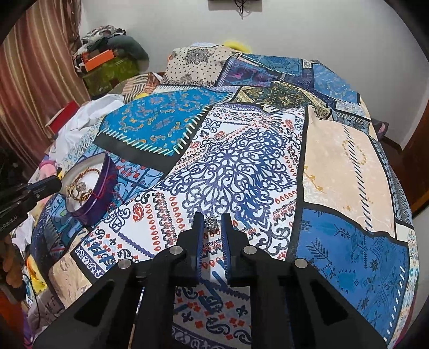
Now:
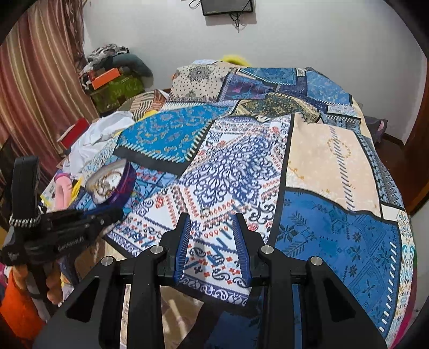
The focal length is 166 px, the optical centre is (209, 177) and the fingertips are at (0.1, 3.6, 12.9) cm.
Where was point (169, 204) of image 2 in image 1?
[150, 218]
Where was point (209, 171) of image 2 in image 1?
[205, 175]
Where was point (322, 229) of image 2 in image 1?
[342, 261]
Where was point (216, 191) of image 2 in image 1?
[214, 206]
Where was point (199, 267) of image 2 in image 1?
[189, 314]
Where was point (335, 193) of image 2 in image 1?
[355, 209]
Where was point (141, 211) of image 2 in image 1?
[115, 223]
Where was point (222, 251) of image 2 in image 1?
[220, 291]
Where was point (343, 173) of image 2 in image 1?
[360, 183]
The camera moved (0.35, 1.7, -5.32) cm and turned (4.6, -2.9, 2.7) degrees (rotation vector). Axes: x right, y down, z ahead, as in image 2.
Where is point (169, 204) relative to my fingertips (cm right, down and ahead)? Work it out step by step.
Match in image 1: (150, 218)
Lens distortion: small
Without the rotation = (150, 218) rotated by (-4.6, 2.9, -2.7) degrees = (160, 234)
Parallax in y = 234 - 204 = 30 px
Pixels from centre = 234 - 177 = 57 px
Depth = (focal length * move down - pixels from centre * move ahead) / parallax = (166 * 1.7 - 57 * (-5.32)) / 30 = (282.2 - (-303.24)) / 30 = 585.44 / 30 = 19.5 cm
Right of the camera = (x - centre x) * depth / focal length = (169 - 209) * 19.5 / 166 = -4.7 cm
Down from the camera = (y - centre y) * depth / focal length = (204 - 177) * 19.5 / 166 = 3.2 cm
Offset = (right, down, depth) - fingertips = (-4.7, 3.2, 19.5) - (0.1, 3.6, 12.9) = (-4.8, -0.4, 6.6) cm
Would closing now pinch that exact spot? no
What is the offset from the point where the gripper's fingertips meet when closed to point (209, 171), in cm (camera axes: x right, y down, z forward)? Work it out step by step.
Match in image 1: (205, 175)
Lens distortion: small
Without the rotation = (205, 175) rotated by (-4.6, 2.9, -2.7) degrees = (214, 188)
Parallax in y = 188 - 171 = 17 px
Pixels from centre = 188 - 177 = 11 px
Depth = (focal length * move down - pixels from centre * move ahead) / parallax = (166 * 1.7 - 11 * (-5.32)) / 17 = (282.2 - (-58.52)) / 17 = 340.72 / 17 = 20.0 cm
Right of the camera = (x - centre x) * depth / focal length = (209 - 209) * 20.0 / 166 = 0.0 cm
Down from the camera = (y - centre y) * depth / focal length = (171 - 177) * 20.0 / 166 = -0.7 cm
Offset = (right, down, depth) - fingertips = (0.0, -0.7, 20.0) - (0.1, 3.6, 12.9) = (-0.1, -4.3, 7.1) cm
Would closing now pinch that exact spot? no
